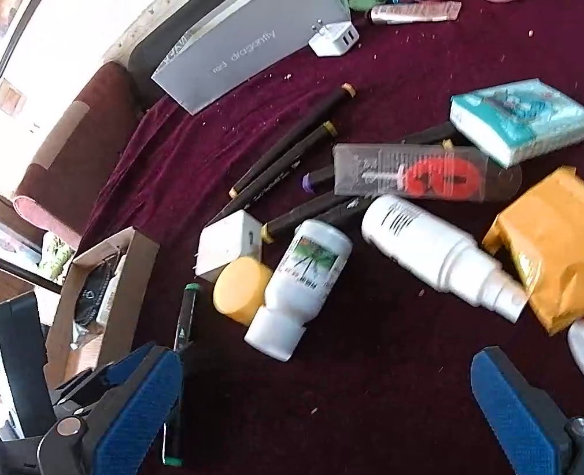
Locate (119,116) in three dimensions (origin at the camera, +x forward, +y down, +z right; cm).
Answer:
(159.3, -61.8, -88.5)

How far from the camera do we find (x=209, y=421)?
220 millimetres

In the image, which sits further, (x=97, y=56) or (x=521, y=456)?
(x=97, y=56)

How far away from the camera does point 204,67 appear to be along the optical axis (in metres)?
0.454

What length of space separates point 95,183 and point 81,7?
40.23 inches

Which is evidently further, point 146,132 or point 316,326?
point 146,132

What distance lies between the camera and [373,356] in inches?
6.97

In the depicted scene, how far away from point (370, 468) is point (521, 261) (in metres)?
0.121

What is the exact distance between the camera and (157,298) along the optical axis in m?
0.335

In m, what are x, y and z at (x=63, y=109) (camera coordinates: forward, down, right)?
(1.929, -0.862, -1.550)

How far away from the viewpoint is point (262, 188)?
29.7cm

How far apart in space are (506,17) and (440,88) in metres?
0.120

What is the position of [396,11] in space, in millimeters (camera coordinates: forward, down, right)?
(324, -251, 108)

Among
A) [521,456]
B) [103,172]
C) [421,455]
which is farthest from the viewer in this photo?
[103,172]

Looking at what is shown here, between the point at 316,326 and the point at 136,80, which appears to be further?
the point at 136,80

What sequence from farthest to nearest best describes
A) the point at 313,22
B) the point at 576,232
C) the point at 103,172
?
the point at 103,172, the point at 313,22, the point at 576,232

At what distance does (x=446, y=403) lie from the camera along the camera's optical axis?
141 millimetres

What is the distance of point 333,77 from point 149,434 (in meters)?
0.352

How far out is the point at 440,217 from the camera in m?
0.194

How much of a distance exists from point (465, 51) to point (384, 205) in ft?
0.604

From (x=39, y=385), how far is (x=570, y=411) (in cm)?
25.3

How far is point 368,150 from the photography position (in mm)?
194

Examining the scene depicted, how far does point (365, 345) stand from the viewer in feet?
0.600
